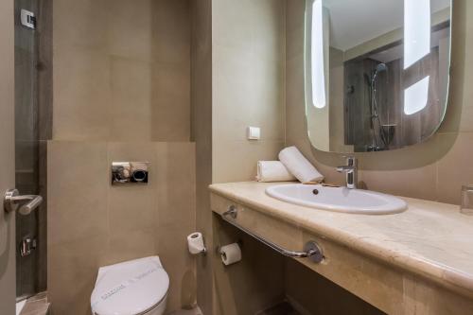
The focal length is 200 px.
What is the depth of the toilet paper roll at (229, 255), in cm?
121.9
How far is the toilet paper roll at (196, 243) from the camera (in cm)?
132.1
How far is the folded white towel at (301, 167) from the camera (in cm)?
128.5
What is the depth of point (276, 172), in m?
1.303
